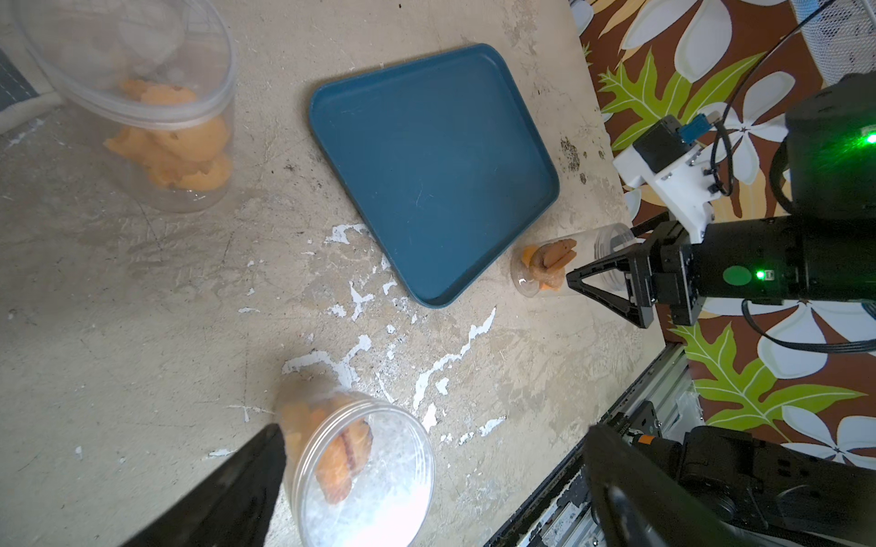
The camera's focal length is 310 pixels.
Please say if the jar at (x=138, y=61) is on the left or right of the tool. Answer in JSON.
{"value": "left"}
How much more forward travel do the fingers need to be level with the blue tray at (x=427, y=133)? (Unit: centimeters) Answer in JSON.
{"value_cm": 30.5}
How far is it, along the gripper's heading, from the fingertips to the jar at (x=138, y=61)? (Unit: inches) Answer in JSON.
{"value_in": 3.1}
